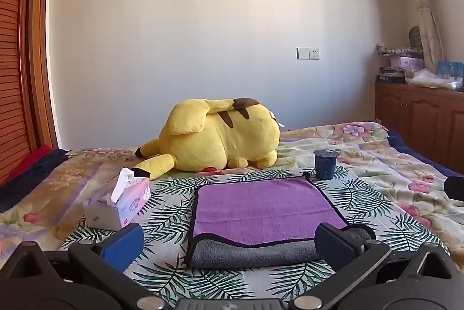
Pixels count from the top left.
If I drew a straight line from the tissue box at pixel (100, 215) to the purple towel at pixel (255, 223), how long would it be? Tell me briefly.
Around 11.6 inches.

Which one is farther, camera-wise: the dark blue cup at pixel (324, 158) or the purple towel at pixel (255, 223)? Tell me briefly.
The dark blue cup.

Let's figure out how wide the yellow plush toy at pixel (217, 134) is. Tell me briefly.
roughly 8.4 inches

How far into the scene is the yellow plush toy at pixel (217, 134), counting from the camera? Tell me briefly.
About 31.9 inches.

